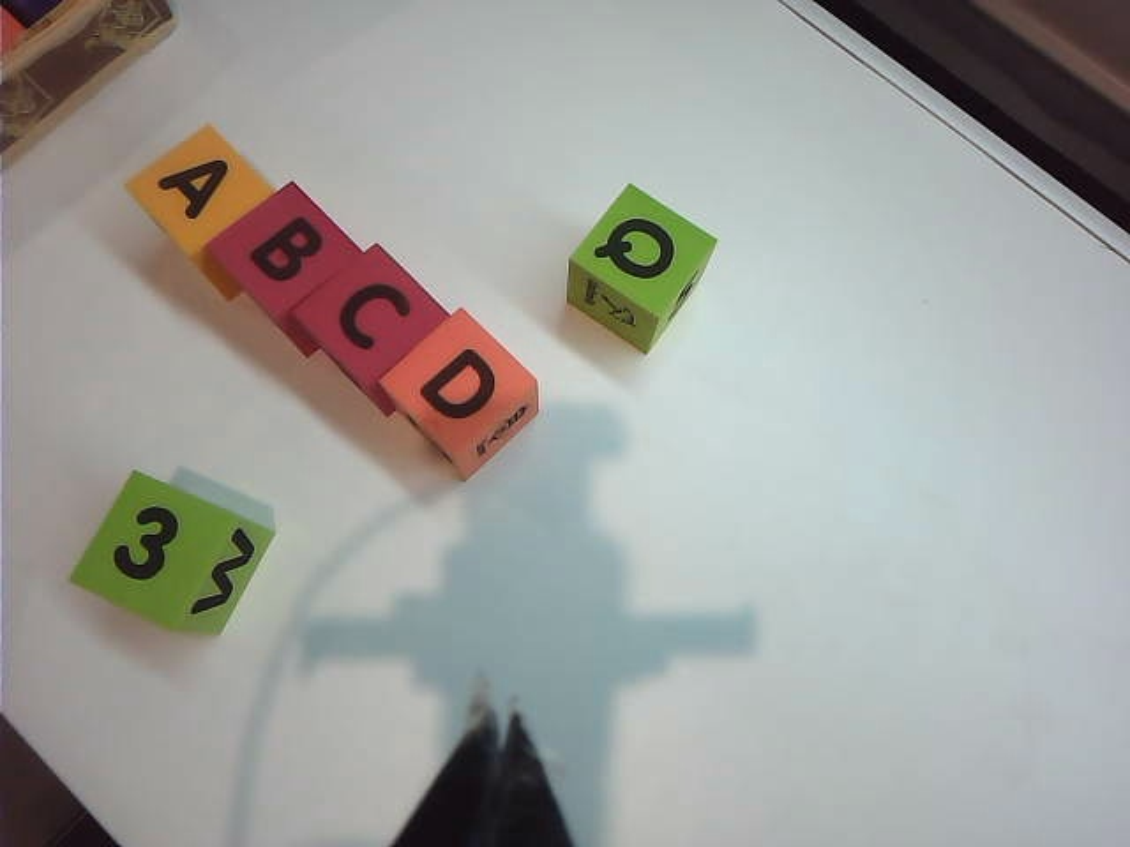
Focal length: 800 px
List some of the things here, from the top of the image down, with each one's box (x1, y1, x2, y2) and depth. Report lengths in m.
orange letter block: [127, 125, 274, 298], 0.376 m
red letter block: [207, 182, 360, 355], 0.370 m
green letter block: [567, 185, 717, 353], 0.374 m
red letter block: [293, 245, 448, 415], 0.363 m
red letter block: [380, 309, 539, 480], 0.356 m
green letter block: [71, 471, 274, 633], 0.331 m

